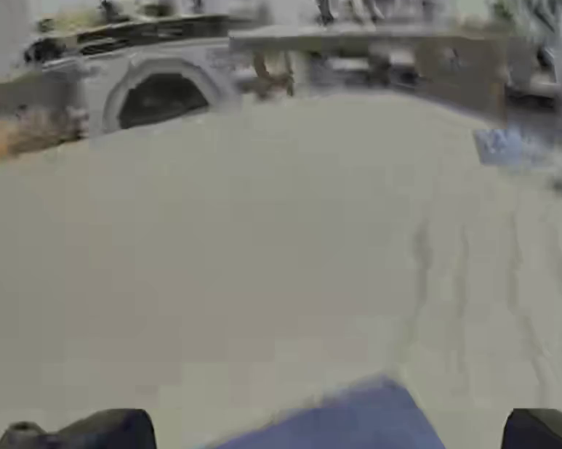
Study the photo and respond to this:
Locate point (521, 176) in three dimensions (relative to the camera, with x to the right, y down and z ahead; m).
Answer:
(0.436, -0.089, 0.666)

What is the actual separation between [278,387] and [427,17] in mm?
4846

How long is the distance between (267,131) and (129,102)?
76.0 cm

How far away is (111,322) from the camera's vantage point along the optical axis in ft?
1.19

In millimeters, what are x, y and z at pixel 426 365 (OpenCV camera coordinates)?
(115, 115, 307)

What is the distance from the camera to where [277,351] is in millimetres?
330

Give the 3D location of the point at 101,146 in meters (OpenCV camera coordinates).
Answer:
(-0.432, -0.185, 0.928)

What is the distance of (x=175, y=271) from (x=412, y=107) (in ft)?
3.30

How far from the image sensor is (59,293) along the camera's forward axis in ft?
1.33

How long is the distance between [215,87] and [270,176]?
989 mm

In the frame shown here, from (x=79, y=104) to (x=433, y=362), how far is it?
4.796 ft

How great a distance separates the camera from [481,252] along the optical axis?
448 millimetres

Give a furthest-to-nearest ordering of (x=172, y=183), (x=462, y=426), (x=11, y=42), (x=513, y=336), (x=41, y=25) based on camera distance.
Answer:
(x=11, y=42)
(x=41, y=25)
(x=172, y=183)
(x=513, y=336)
(x=462, y=426)

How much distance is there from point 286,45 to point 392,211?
122.1cm

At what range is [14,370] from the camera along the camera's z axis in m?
0.30

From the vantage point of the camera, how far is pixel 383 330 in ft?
1.14

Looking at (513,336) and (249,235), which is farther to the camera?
(249,235)

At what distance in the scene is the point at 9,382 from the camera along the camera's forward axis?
0.29 m

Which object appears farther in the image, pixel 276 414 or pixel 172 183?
pixel 172 183

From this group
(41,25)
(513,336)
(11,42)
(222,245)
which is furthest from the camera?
(11,42)

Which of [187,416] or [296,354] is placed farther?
[296,354]

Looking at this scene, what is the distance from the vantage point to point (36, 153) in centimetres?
93.9

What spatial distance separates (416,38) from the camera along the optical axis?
1778 millimetres
